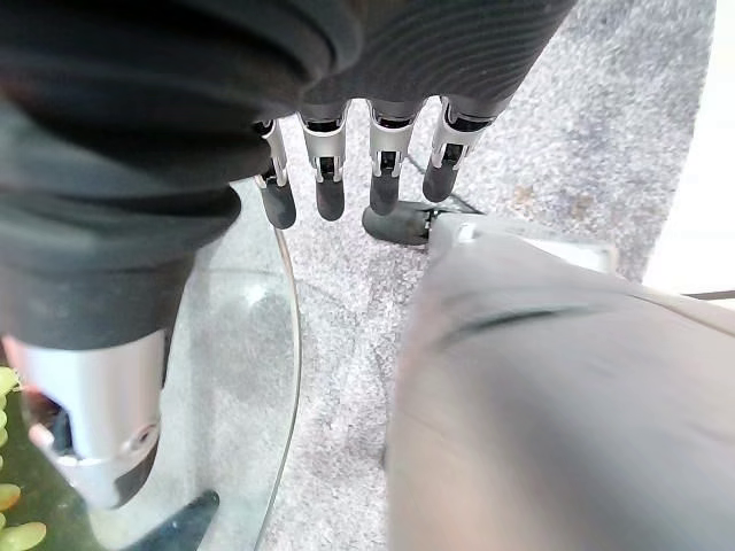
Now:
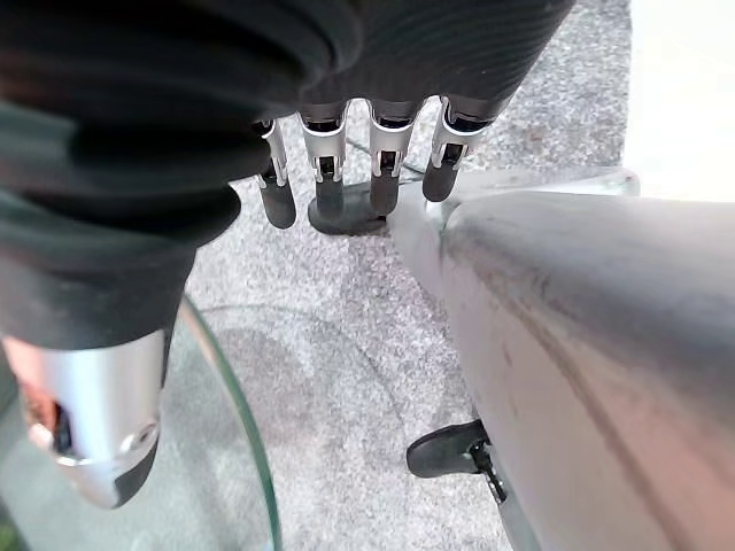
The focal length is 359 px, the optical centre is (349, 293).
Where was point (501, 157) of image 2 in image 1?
[545, 214]
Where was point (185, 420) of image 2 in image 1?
[204, 358]
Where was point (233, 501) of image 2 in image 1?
[222, 440]
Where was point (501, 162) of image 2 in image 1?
[544, 218]
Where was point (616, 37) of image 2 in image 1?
[679, 139]
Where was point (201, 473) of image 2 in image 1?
[202, 409]
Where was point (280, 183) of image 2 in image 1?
on the gripper
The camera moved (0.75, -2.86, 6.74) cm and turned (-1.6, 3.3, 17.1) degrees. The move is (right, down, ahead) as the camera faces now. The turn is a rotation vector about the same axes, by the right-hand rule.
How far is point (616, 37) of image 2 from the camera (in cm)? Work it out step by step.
Match in image 1: (679, 139)
Lens distortion: small
With the camera's turn undone = (679, 139) rotated by (1.6, -3.3, -17.1) degrees = (589, 49)
Shift in x = 589 - 616 = -27 px
Pixels from centre = 589 - 349 = 240 px
Depth = (focal length * move right - pixels from centre * move ahead) / shift = (359 * 0.75 - 240 * 6.74) / (-27) = (269.25 - 1617.6) / (-27) = -1348.35 / (-27) = 49.9 cm
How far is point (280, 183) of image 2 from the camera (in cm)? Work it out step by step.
Match in image 1: it moves with the camera, so can't triangulate
Depth ≈ 13.0 cm
